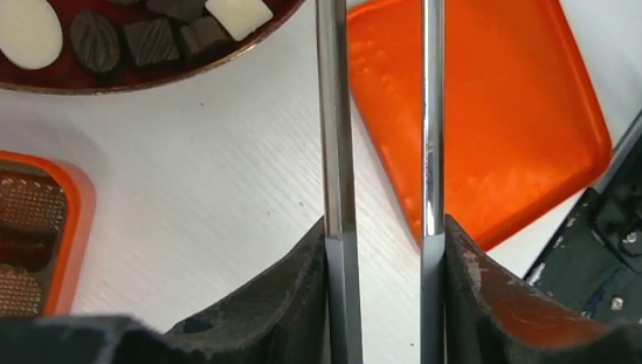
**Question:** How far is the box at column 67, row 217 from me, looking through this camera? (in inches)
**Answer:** 9 inches, roughly.

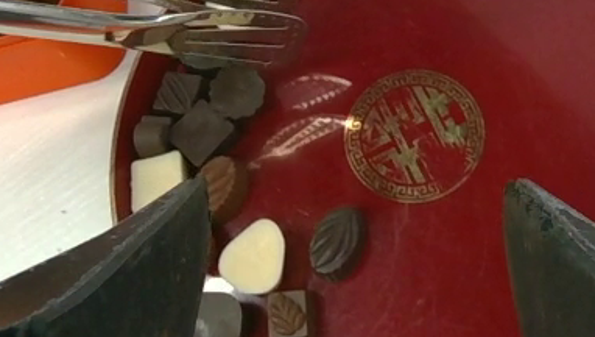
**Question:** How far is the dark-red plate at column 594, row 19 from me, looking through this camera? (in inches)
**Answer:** 13 inches, roughly.

